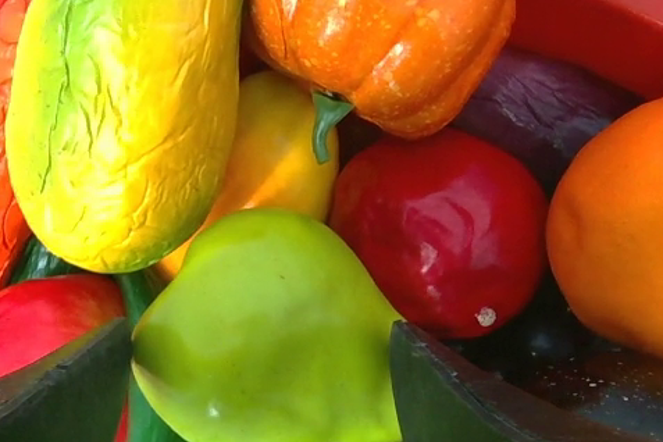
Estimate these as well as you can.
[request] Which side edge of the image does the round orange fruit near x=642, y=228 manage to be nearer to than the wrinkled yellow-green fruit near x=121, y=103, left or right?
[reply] Right.
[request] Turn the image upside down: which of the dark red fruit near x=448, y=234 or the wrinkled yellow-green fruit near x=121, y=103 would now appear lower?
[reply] The wrinkled yellow-green fruit.
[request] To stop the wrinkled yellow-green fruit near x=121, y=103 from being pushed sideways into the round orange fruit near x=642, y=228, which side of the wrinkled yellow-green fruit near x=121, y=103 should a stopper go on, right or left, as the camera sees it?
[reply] Right.
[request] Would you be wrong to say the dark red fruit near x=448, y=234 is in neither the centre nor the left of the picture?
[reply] No.
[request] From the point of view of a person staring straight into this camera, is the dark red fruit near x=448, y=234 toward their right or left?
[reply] Left.
